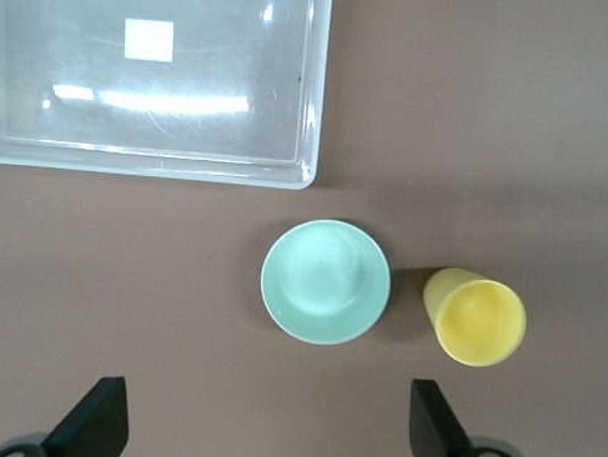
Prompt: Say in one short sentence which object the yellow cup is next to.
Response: The yellow cup is next to the mint-green bowl.

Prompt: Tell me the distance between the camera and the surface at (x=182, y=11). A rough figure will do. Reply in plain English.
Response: Roughly 44 cm.

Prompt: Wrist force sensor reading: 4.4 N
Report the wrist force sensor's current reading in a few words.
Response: 4.4 N

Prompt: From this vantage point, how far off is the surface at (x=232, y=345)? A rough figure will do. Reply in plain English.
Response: About 50 cm from the camera.

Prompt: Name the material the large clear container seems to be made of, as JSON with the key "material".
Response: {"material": "plastic"}

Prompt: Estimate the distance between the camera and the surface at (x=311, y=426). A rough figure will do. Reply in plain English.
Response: It's about 51 cm away.

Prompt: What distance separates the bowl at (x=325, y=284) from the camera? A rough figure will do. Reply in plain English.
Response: Roughly 49 cm from the viewpoint.

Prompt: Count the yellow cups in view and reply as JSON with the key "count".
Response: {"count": 1}

